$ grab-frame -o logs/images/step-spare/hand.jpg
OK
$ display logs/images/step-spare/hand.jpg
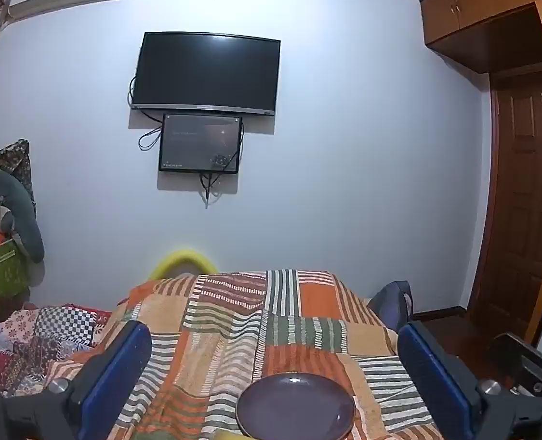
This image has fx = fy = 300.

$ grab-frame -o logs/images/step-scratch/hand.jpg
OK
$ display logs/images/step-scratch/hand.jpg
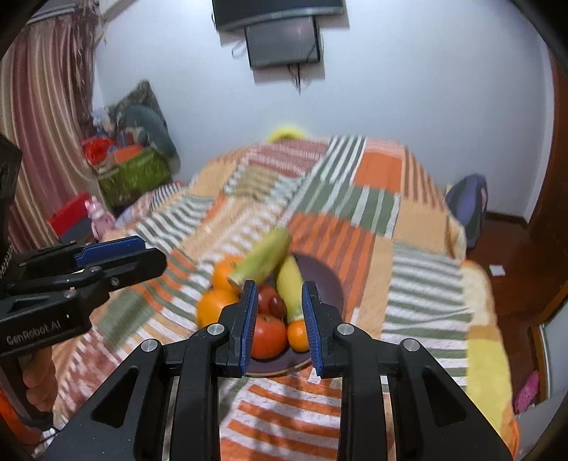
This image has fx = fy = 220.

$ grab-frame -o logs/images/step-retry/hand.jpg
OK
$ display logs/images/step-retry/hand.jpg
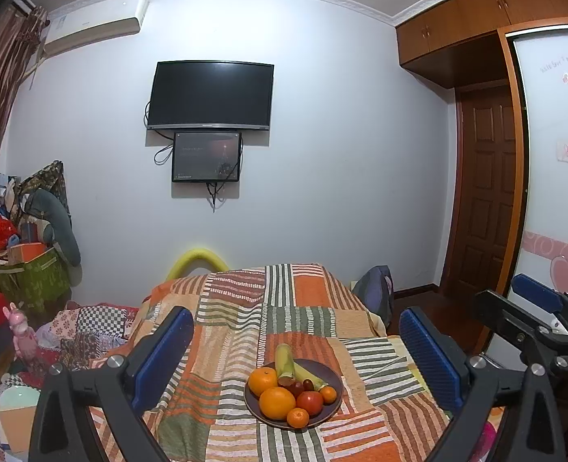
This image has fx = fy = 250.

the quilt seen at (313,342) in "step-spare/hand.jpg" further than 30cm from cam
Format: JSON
{"answer": true}
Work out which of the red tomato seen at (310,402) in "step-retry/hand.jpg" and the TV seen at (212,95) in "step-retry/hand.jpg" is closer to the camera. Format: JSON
{"answer": "red tomato"}
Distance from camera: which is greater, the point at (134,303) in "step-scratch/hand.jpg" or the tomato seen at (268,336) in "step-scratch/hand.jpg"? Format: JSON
{"answer": "point at (134,303) in \"step-scratch/hand.jpg\""}
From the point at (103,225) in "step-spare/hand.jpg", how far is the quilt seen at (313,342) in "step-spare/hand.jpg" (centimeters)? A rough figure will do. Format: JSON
{"answer_cm": 126}
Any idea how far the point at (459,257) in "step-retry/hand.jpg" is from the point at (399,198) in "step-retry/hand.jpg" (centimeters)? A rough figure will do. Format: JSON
{"answer_cm": 82}
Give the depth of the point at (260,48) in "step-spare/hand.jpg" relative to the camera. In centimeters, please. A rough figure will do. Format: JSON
{"answer_cm": 136}
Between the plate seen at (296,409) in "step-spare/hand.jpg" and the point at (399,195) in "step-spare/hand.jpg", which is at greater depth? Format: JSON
{"answer": "point at (399,195) in \"step-spare/hand.jpg\""}
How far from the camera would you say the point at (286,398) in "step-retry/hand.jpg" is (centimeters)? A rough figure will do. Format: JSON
{"answer_cm": 36}
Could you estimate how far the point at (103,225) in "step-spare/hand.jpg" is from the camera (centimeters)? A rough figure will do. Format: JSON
{"answer_cm": 139}
